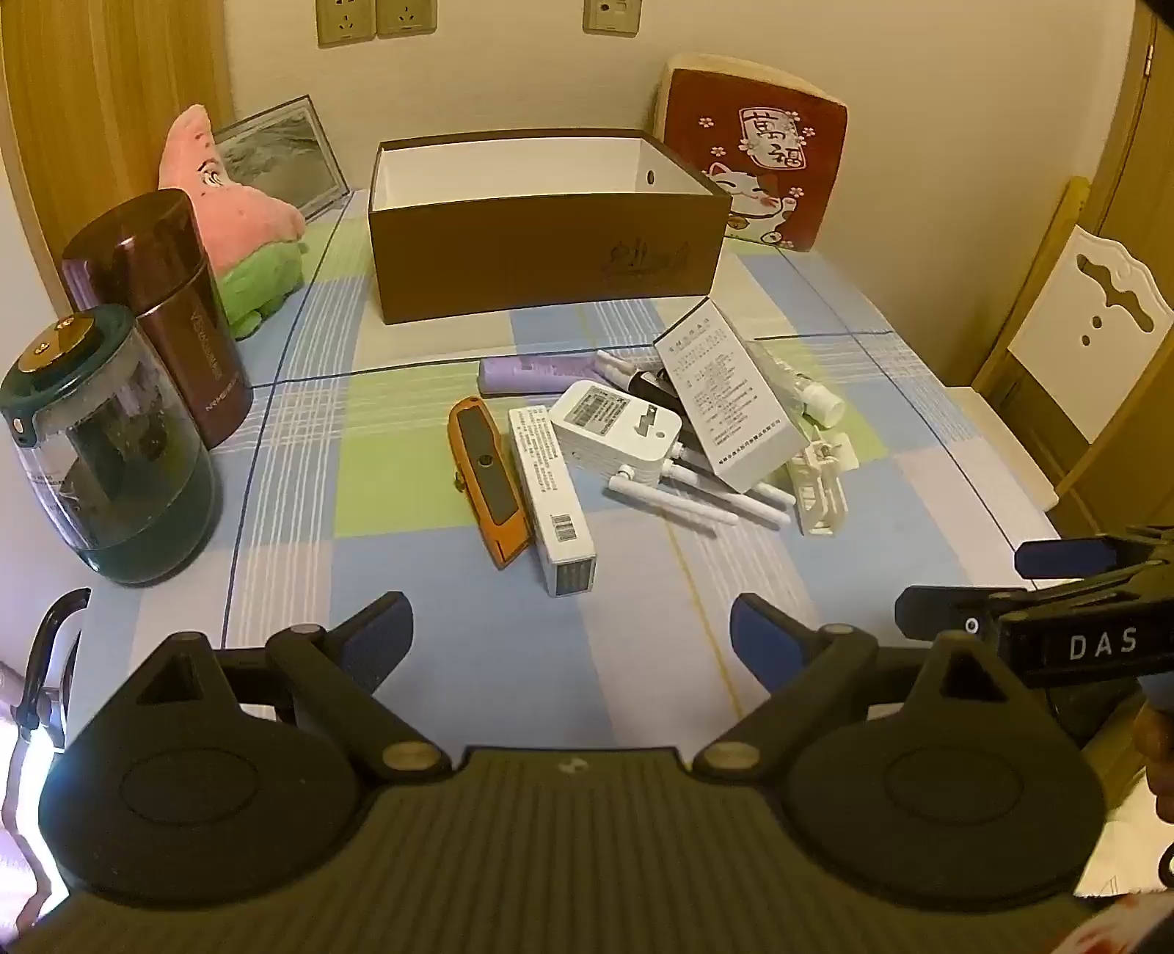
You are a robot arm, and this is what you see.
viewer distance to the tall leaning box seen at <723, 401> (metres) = 0.350
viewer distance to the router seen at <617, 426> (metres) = 0.371
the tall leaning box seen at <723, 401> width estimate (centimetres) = 5.9
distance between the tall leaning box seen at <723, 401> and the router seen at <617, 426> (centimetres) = 7.4
